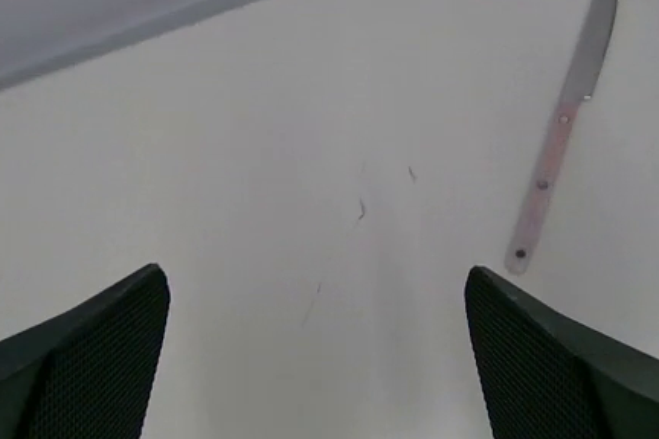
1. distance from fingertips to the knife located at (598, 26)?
The gap is 33.7 cm.
